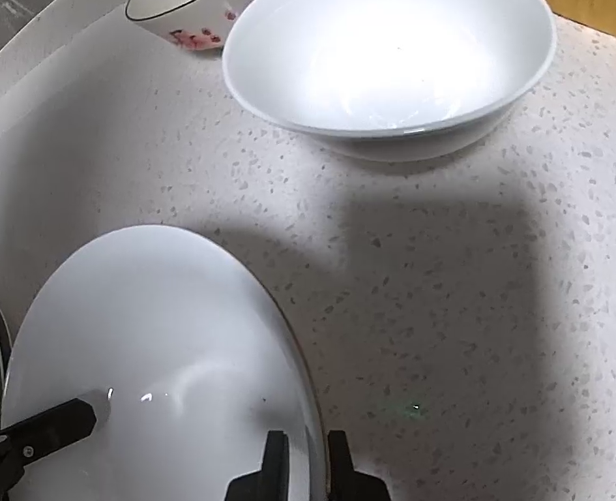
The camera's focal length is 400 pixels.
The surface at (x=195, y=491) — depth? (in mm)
The z-distance from the camera to the surface at (x=195, y=491) is 137 mm.
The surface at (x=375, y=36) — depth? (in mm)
The z-distance from the camera to the surface at (x=375, y=36) is 184 mm.
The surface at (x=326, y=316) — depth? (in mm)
The z-distance from the camera to the surface at (x=326, y=316) is 151 mm.
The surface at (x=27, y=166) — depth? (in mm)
The z-distance from the camera to the surface at (x=27, y=166) is 297 mm.
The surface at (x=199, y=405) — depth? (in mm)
The z-distance from the camera to the surface at (x=199, y=405) is 149 mm.
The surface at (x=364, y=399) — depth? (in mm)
The z-distance from the camera to the surface at (x=364, y=399) is 135 mm.
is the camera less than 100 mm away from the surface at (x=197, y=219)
no
